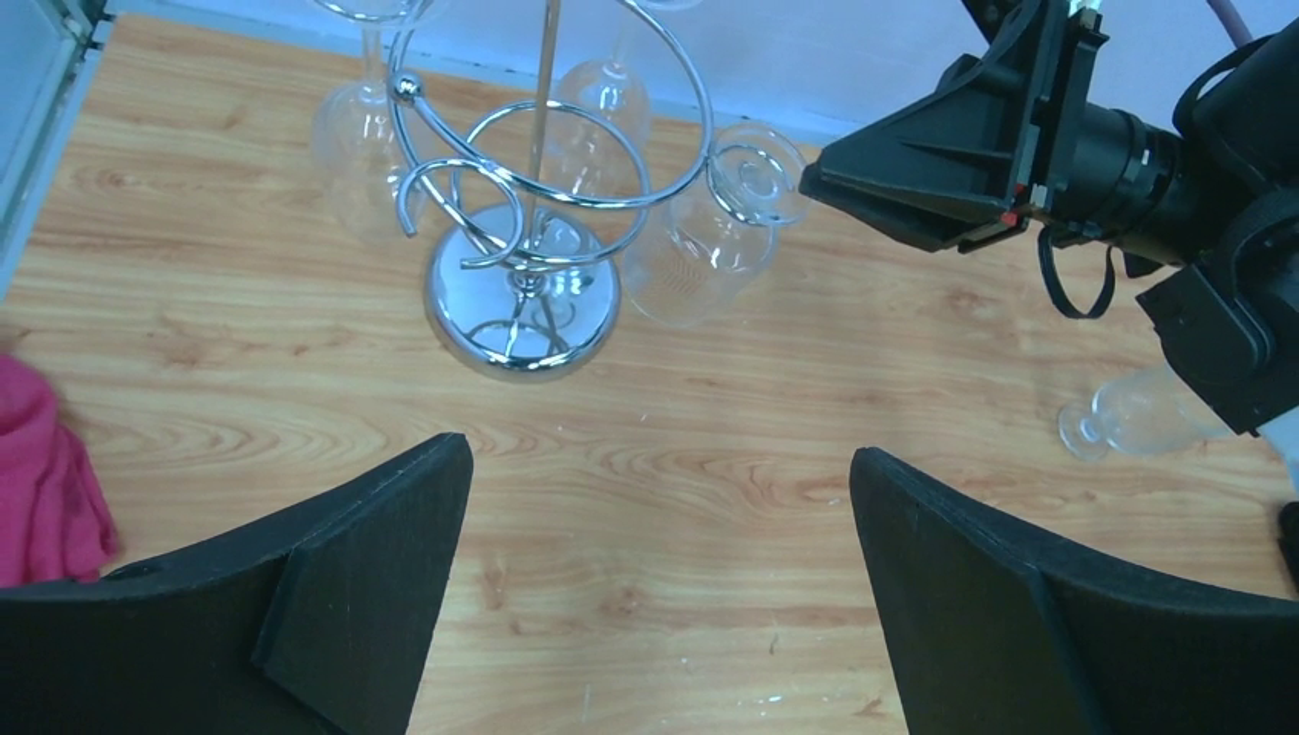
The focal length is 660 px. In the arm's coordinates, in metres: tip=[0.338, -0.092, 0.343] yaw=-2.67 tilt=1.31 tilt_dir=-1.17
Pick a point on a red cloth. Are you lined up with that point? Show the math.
Red cloth: pixel (55, 521)
Going straight down, the gripper lands at: (535, 599)
Gap right in the picture ≈ -0.270 m
Gap up in the picture ≈ 0.025 m
Picture right, in the arm's axes = (cos(yaw), sin(yaw)) = (cos(-2.67), sin(-2.67)) = (-0.891, -0.454)
Picture up, in the arm's axes = (-sin(yaw), cos(yaw)) = (0.454, -0.891)
Move = gap right × picture right + gap up × picture up = -0.270 × (-0.891, -0.454) + 0.025 × (0.454, -0.891) = (0.252, 0.100) m
Target = tip + move = (0.338, -0.092) + (0.252, 0.100) = (0.590, 0.008) m
Length of the move = √(0.252² + 0.100²) = 0.271 m
Lined up (within 0.02 m)? 0.271 ≥ 0.02, so no
